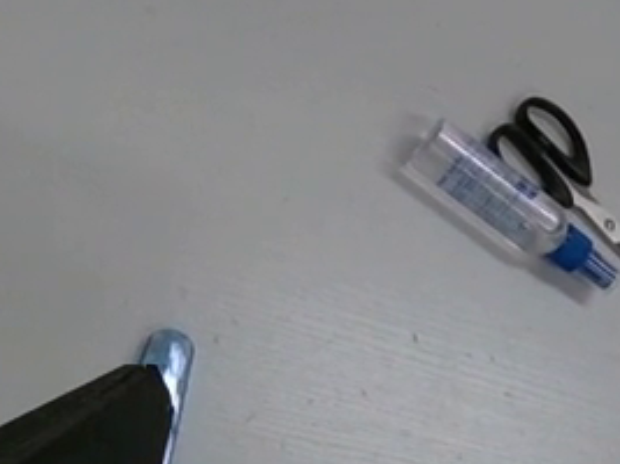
**Question:** camera to the spot at (184, 230) distance pls
**Answer:** about 0.437 m

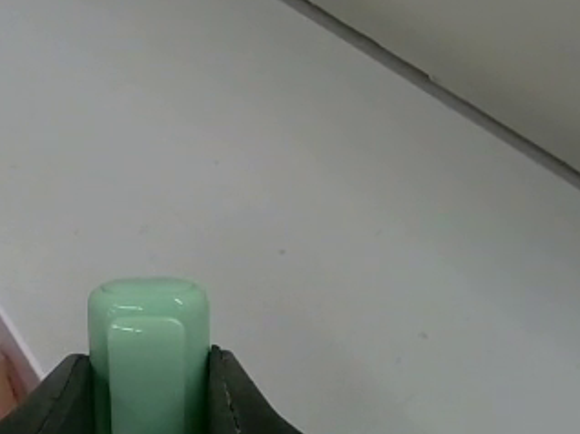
**Question:** camera to the spot at (161, 372) distance pls
**Answer:** about 0.129 m

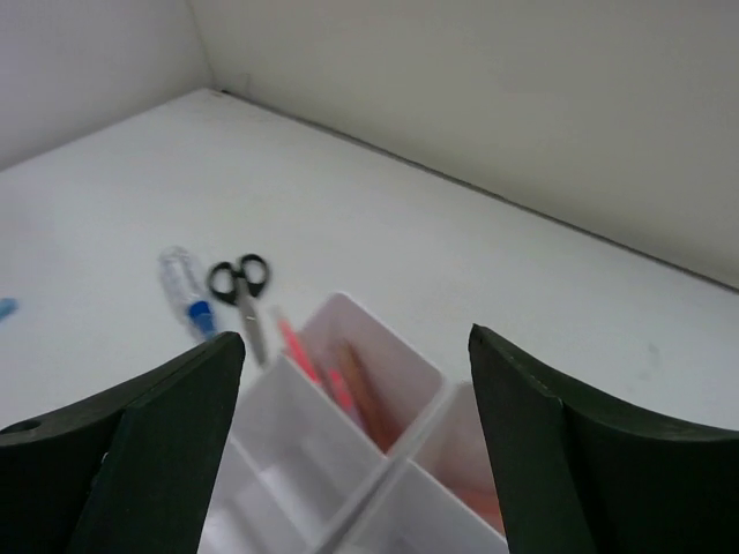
**Question:** camera to the spot at (426, 264) distance pls
**Answer:** about 0.489 m

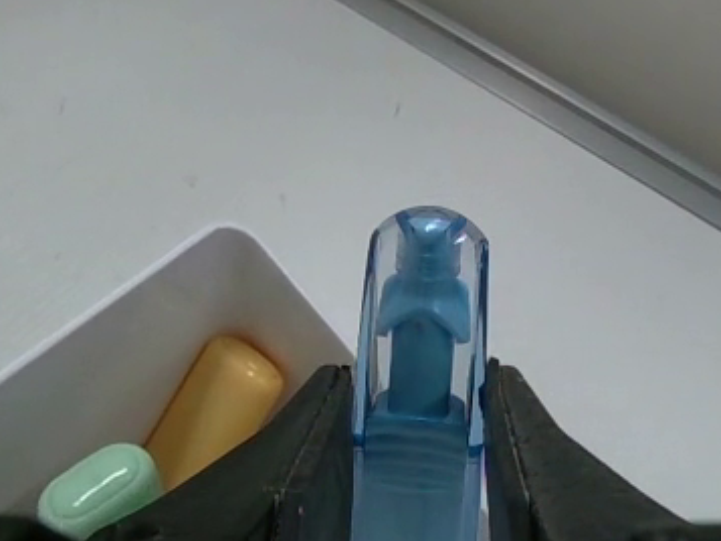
**Question:** camera to the spot at (243, 537) distance pls
**Answer:** about 0.071 m

